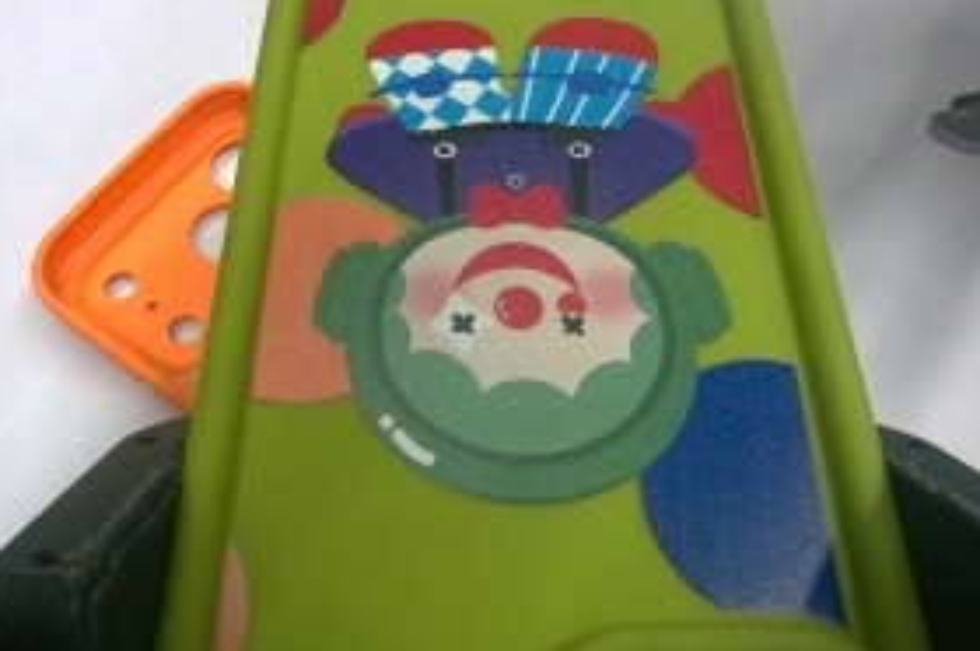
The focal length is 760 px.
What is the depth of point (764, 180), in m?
0.089
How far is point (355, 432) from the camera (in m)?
0.078
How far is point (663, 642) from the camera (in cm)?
6.9
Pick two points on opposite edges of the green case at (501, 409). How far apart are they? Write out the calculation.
Physical span ≈ 6.9 cm
Edges: (197, 409), (866, 409)
Span in pixels = 866 - 197 = 669 px
